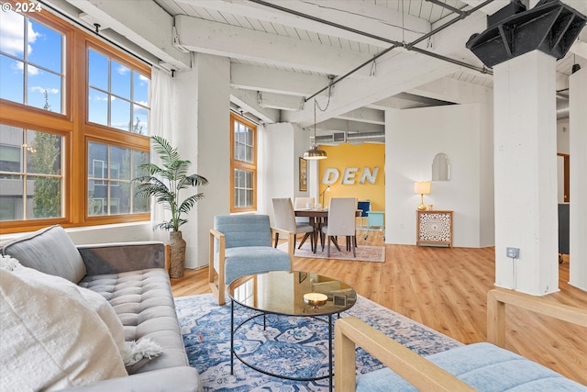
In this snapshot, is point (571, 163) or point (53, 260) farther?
point (571, 163)

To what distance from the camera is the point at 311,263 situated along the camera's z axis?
4.81 meters

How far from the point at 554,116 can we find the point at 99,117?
479 centimetres

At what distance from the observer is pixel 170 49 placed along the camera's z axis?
3.92m

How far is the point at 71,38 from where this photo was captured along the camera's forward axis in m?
3.21

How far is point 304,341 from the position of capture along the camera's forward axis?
2.17 meters

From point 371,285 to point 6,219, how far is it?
11.5 feet

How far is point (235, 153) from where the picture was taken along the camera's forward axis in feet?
21.1

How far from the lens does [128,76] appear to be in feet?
13.0

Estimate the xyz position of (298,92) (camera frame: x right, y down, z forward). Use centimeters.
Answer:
(9, -189, 584)

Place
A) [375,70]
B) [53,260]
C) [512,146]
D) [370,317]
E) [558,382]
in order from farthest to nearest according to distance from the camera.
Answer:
[375,70] → [512,146] → [370,317] → [53,260] → [558,382]

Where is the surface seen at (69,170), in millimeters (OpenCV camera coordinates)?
(-2243, -257, 3199)

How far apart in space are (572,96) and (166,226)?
503 cm

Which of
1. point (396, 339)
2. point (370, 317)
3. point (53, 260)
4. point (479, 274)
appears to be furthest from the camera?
point (479, 274)

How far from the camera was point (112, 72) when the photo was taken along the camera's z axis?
3.73m

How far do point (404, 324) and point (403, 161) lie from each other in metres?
4.77

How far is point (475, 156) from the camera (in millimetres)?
6113

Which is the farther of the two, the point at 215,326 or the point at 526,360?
the point at 215,326

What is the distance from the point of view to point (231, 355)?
1.80 meters

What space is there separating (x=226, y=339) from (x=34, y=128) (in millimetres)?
2540

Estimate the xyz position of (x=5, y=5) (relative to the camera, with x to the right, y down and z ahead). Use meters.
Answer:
(-2.39, -1.59, 2.66)

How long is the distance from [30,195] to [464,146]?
21.8 ft

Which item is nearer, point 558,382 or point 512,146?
point 558,382
